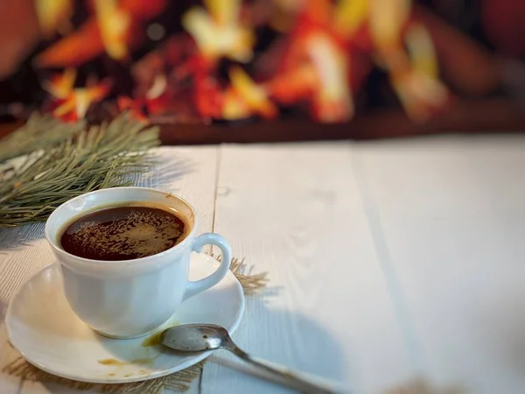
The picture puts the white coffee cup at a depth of 50.0cm.
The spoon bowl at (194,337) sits 51.9cm from the camera.
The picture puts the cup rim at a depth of 49.3cm.
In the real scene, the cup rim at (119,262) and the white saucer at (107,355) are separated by 6.0cm, point to point.
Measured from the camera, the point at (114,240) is 53.0cm away.
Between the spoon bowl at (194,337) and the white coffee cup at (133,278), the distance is 5.2cm.
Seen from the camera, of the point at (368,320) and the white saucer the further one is the point at (368,320).
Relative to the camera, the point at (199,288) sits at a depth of 54.6cm.
